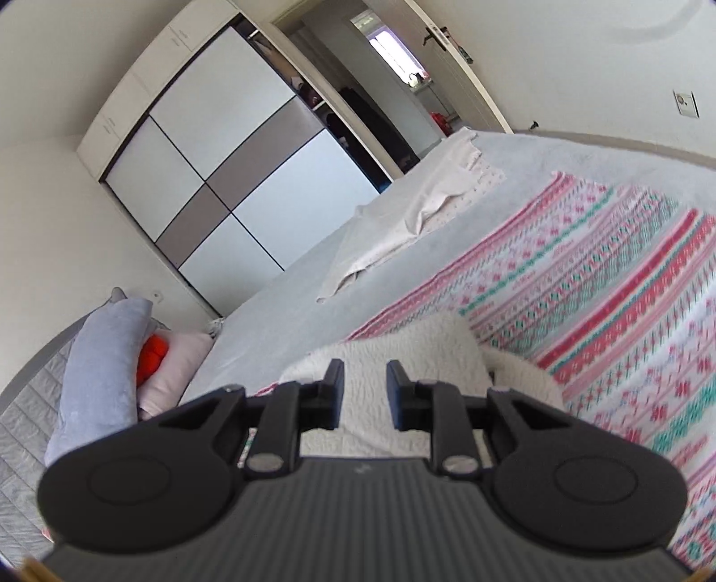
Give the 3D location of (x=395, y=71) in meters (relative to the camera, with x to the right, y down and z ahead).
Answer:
(0.363, -2.392, 3.079)

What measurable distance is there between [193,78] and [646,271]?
2.429m

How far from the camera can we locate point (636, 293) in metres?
0.238

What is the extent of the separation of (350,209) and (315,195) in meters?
0.238

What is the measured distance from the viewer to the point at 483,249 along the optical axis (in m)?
0.512

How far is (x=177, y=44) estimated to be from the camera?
60.17 inches

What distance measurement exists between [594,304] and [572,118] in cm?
139.6

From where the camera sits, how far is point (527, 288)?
1.203 feet

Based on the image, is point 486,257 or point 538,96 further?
point 538,96

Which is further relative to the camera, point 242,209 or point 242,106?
point 242,209

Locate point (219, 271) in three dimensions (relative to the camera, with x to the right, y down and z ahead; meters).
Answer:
(-1.054, -0.130, 2.304)

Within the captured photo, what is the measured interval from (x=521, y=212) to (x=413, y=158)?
3.068 meters

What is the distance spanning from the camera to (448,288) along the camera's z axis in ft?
1.632

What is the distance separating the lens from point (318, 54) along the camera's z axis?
116.99 inches

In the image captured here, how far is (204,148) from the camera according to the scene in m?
1.894

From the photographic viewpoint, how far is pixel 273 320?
102.2cm

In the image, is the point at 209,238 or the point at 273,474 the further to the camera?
the point at 209,238

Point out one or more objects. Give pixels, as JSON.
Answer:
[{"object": "fleece", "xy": [436, 351]}]
